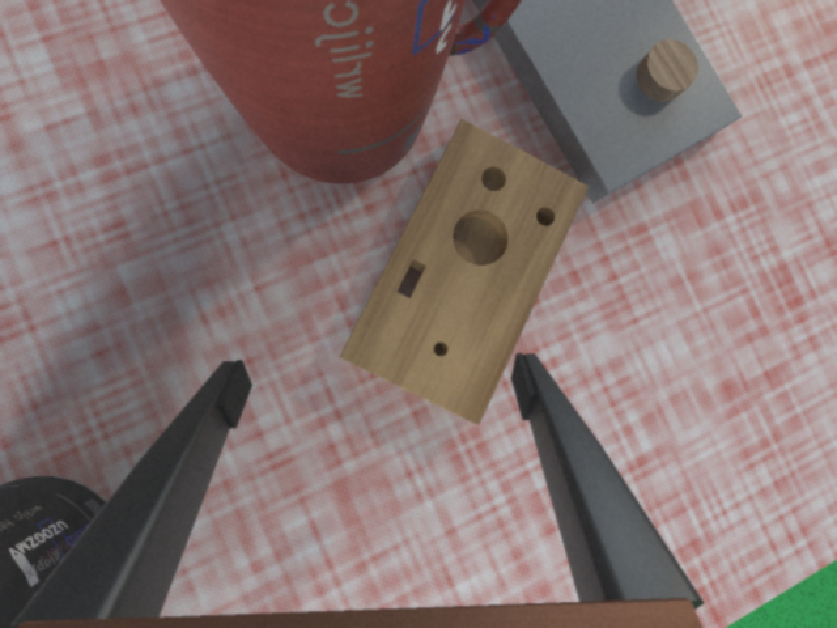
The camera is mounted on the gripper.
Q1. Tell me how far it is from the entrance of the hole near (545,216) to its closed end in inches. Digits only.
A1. 0.5

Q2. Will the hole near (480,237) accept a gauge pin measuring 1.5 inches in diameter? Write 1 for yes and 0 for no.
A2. 0

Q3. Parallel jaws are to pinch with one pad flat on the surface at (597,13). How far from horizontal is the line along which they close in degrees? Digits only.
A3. 90

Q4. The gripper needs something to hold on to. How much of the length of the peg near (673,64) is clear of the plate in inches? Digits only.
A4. 0.3

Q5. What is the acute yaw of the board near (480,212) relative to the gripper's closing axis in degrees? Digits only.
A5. 62

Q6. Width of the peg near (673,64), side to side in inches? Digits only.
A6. 0.9

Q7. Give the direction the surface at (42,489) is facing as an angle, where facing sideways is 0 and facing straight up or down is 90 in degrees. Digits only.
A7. 0

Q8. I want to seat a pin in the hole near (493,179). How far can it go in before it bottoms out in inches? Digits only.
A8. 0.3

